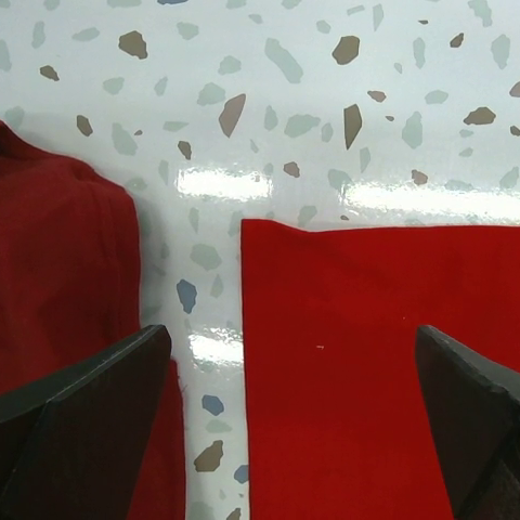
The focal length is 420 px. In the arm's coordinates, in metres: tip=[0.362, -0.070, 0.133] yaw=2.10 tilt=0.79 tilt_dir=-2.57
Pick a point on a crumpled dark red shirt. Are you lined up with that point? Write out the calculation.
Crumpled dark red shirt: at (47, 271)
Spot straight below the gripper: (305, 292)
Error right in the image ≈ -0.116 m
Error up in the image ≈ 0.018 m
Image right, in the arm's axes = (cos(yaw), sin(yaw)) = (cos(2.10), sin(2.10)) = (-0.505, 0.863)
Image up, in the arm's axes = (-sin(yaw), cos(yaw)) = (-0.863, -0.505)
Move = error right × image right + error up × image up = -0.116 × (-0.505, 0.863) + 0.018 × (-0.863, -0.505) = (0.043, -0.109) m
Target = tip + move = (0.362, -0.070) + (0.043, -0.109) = (0.405, -0.179) m
Distance to move = √(0.043² + (-0.109)²) = 0.117 m
Lined up (within 0.02 m)? 0.117 ≥ 0.02, so no
